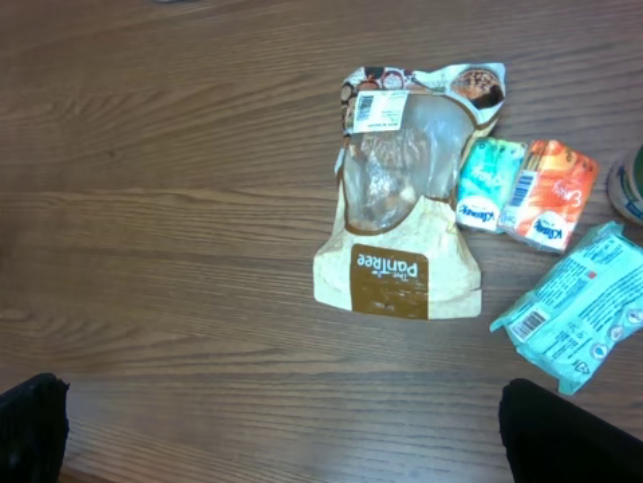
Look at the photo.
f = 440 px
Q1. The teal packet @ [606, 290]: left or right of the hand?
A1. Right

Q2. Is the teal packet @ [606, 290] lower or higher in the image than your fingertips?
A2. Higher

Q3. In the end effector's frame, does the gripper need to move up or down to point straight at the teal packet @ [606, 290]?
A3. Down

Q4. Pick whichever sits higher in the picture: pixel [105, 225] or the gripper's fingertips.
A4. Pixel [105, 225]

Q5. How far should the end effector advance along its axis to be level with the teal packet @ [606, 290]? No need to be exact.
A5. 8 inches

